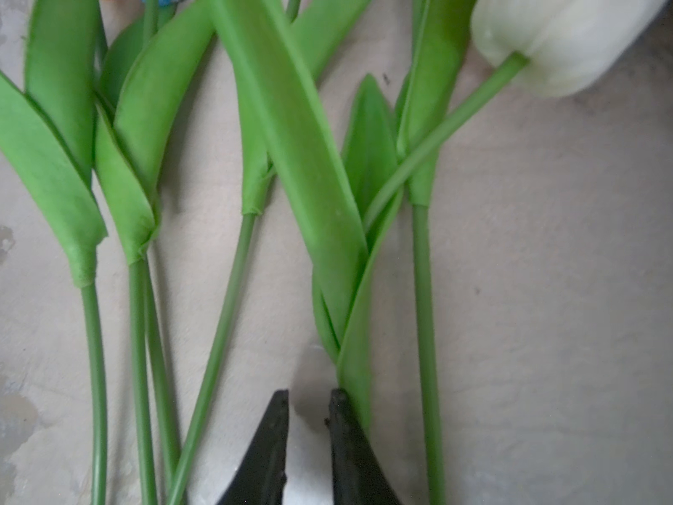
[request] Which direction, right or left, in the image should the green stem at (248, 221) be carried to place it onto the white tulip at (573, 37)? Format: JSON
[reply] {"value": "right"}
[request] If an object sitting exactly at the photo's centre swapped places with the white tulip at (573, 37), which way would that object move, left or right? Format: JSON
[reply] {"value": "right"}
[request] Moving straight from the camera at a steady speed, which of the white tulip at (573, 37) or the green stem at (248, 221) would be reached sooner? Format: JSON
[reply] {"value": "the white tulip"}
